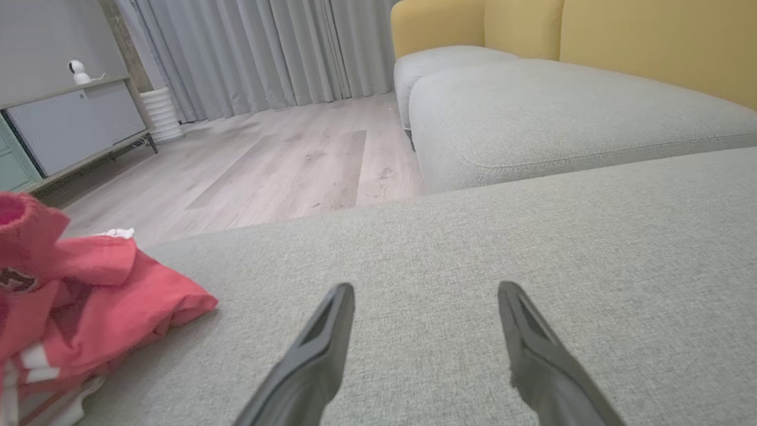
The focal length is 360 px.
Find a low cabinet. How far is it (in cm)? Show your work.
Pixel: (30, 136)
Endpoints: (33, 99), (55, 181)
Apparent size = √((55 - 33)² + (181 - 99)²) = 85 px
Real size ≈ 37.2 cm
Distance from the camera = focal length × real size / apparent size = 360 × 37.2 / 85 = 157.6 cm
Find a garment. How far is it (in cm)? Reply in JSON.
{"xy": [46, 300], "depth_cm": 16.8}
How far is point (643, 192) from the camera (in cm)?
30.4
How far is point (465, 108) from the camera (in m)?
0.776
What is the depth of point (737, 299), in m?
0.187
